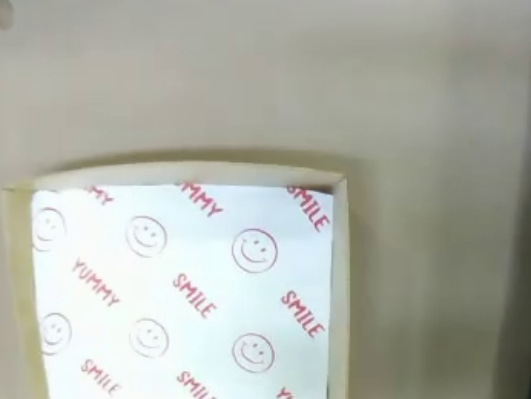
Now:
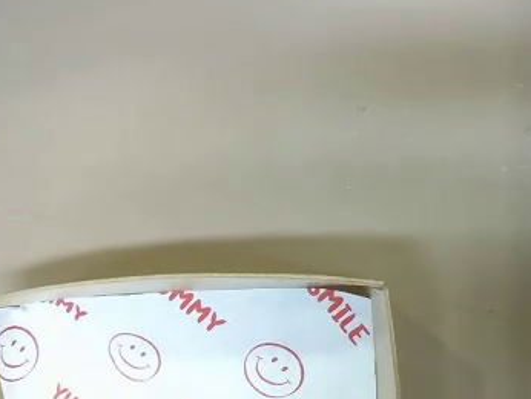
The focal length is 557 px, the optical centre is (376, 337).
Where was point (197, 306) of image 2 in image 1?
[202, 196]
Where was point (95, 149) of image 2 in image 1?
[135, 75]
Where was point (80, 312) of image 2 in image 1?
[107, 198]
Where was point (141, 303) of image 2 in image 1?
[159, 192]
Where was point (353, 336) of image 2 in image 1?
[317, 225]
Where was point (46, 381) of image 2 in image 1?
[68, 255]
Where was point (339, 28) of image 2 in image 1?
[328, 5]
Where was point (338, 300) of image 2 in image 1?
[308, 197]
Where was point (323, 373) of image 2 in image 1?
[291, 254]
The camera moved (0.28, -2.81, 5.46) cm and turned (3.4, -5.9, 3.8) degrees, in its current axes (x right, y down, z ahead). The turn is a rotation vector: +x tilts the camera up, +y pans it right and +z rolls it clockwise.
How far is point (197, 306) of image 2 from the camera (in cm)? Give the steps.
Match in image 1: (202, 196)
Lens distortion: too large to triangulate
Depth by eye ≈ 15.1 cm
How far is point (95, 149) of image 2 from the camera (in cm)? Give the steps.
Match in image 1: (135, 75)
Lens distortion: too large to triangulate
Depth by eye ≈ 14.1 cm
